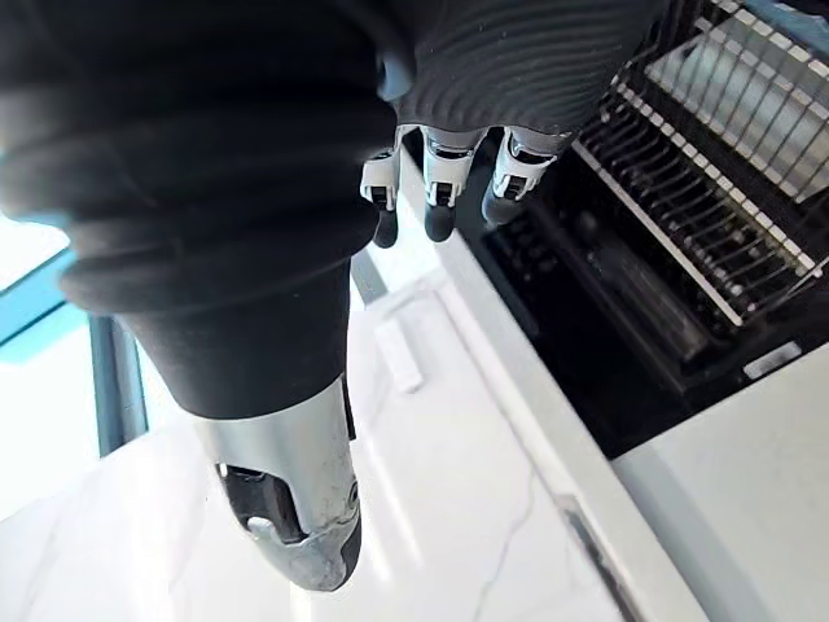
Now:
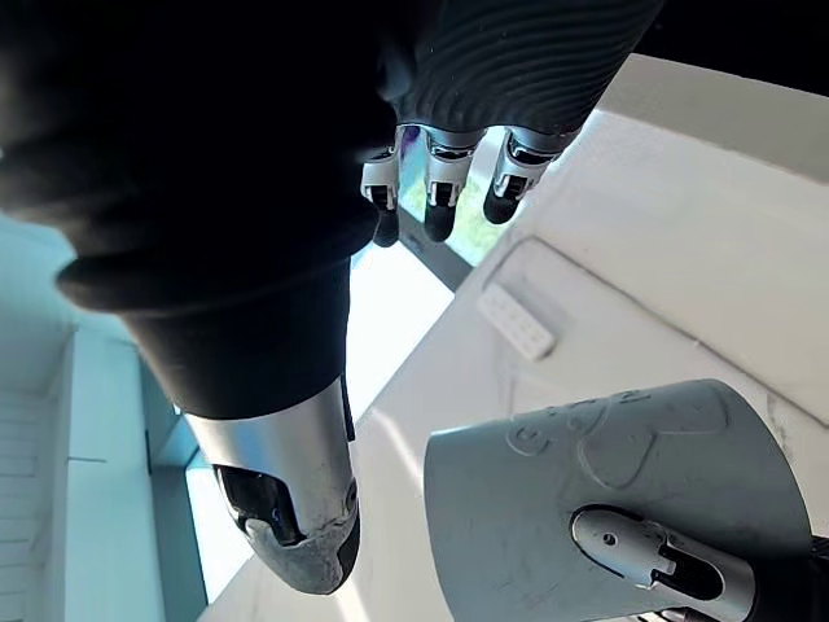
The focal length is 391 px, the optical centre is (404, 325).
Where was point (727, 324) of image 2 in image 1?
hidden
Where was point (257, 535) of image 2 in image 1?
on the gripper
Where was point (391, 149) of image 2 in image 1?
on the gripper
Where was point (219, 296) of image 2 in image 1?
on the gripper
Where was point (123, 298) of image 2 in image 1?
on the gripper
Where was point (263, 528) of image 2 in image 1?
on the gripper
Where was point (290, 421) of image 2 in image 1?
on the gripper
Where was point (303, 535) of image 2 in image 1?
on the gripper
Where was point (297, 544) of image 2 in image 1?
on the gripper
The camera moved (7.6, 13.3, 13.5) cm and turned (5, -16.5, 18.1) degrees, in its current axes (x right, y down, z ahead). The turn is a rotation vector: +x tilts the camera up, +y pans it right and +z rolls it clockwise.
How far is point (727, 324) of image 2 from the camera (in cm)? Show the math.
Same point in image 1: hidden, so can't triangulate
Depth ≈ 54.0 cm
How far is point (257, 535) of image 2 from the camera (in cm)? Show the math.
Same point in image 1: it moves with the camera, so can't triangulate
Depth ≈ 7.7 cm
